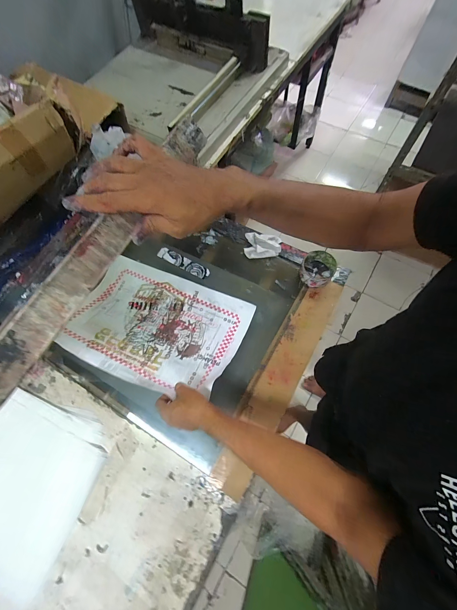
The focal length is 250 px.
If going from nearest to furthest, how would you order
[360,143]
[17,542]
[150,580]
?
[150,580]
[17,542]
[360,143]

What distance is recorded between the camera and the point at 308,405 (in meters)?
1.240

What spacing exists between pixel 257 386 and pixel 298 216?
1.269ft

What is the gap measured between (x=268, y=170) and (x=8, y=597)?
199.6cm

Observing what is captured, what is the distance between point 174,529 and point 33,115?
0.870 m

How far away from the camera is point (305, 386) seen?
126.5cm

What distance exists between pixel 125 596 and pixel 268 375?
0.482m

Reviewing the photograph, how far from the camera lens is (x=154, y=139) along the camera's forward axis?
0.865 meters

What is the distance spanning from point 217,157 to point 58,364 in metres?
0.815

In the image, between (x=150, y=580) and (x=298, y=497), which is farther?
(x=150, y=580)

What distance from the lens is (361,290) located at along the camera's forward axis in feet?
4.623

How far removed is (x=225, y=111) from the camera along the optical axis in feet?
2.851

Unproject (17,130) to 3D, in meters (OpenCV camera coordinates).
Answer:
(-0.418, -0.346, 0.492)

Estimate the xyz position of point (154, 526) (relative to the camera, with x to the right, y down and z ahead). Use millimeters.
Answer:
(-145, 438, 489)

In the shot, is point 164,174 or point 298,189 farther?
point 298,189

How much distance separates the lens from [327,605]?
0.665 meters

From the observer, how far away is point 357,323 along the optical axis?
1.366 metres

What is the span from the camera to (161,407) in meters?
0.484

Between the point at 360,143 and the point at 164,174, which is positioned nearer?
the point at 164,174

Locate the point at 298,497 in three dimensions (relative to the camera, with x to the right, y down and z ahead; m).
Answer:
(0.093, 0.257, 0.331)

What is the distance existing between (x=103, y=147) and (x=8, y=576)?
2.952ft

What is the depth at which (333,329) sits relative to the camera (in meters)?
1.369

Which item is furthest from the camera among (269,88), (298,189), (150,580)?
(269,88)
